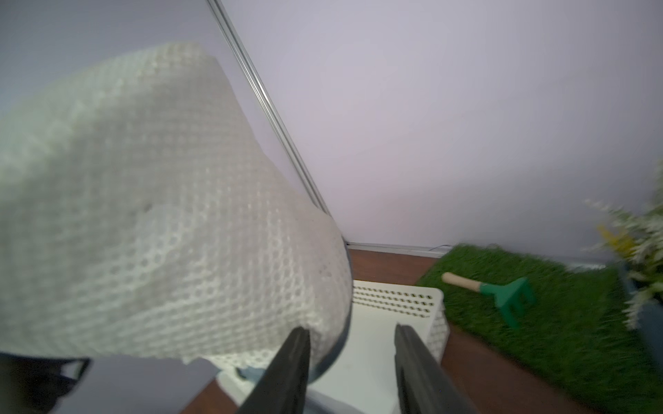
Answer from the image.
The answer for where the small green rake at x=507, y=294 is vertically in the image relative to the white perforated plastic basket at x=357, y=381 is up.
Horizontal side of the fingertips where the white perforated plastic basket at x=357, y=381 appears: right
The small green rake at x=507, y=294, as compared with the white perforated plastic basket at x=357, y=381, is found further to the right in the image.
